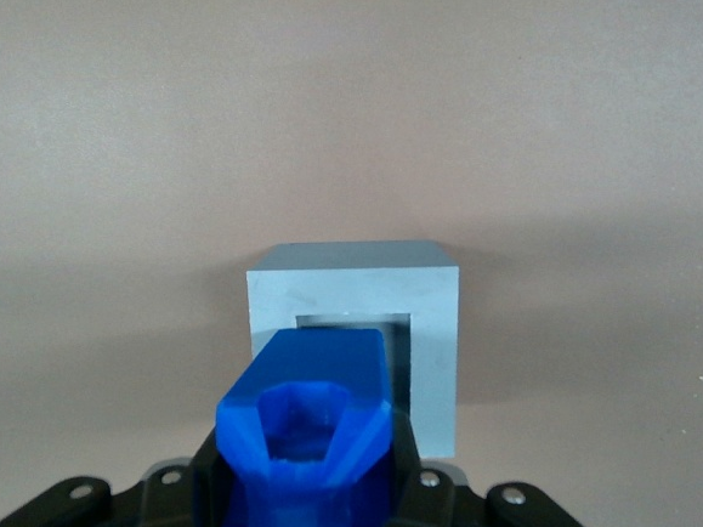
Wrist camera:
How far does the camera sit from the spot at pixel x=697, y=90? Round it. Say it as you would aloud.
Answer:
twenty-six centimetres
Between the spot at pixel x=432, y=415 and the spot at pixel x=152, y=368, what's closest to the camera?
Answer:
the spot at pixel x=432, y=415
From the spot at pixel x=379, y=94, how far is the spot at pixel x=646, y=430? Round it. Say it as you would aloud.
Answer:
twenty-seven centimetres
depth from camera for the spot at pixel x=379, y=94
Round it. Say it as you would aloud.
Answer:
twenty-six centimetres
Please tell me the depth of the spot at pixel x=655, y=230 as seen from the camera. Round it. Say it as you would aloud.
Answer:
twenty-seven centimetres
